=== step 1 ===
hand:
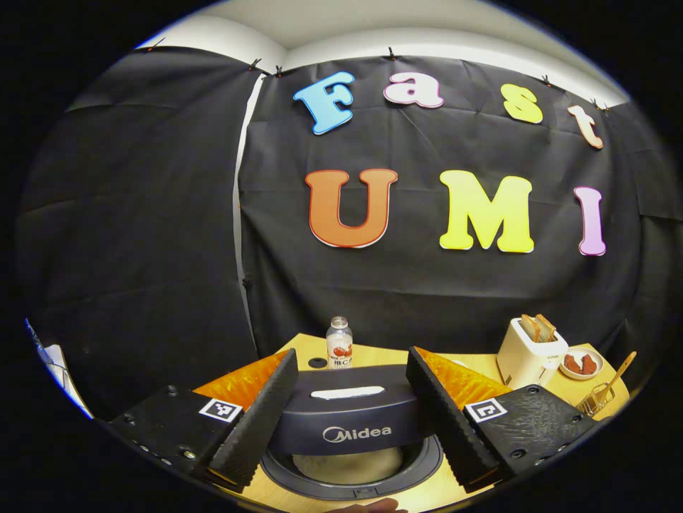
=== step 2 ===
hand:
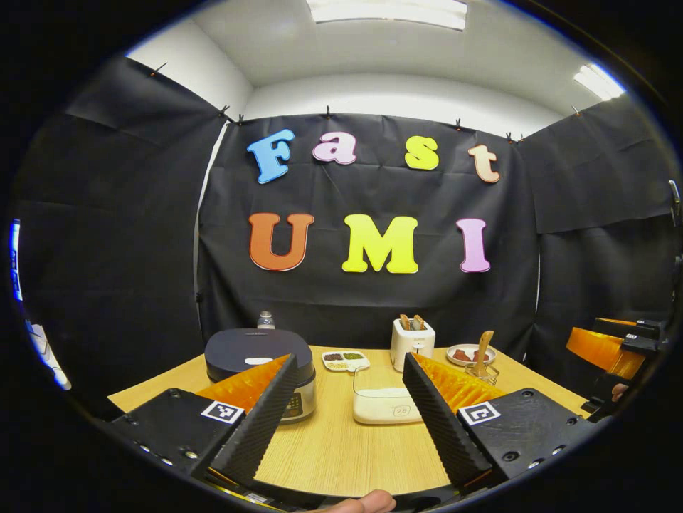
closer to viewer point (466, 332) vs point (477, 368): point (477, 368)
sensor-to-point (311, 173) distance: 99 cm
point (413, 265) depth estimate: 92 cm
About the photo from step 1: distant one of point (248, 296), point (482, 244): point (248, 296)
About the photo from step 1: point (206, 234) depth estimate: 66 cm
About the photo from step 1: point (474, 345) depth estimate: 61 cm
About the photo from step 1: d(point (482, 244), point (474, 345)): 38 cm
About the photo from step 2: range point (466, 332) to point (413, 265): 44 cm
